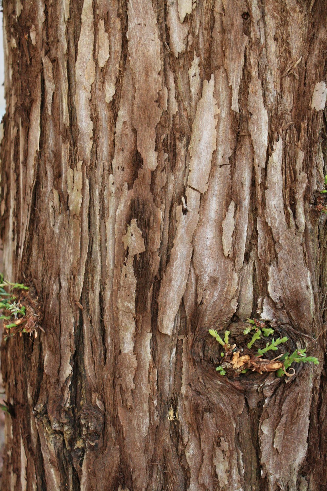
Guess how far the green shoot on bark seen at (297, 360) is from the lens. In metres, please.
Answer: Around 0.365 metres.
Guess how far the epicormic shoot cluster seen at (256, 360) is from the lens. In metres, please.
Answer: Around 0.362 metres.
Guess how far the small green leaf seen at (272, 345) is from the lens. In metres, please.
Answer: Around 0.361 metres.
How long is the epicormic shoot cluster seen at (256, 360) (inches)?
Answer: 3.3 inches.
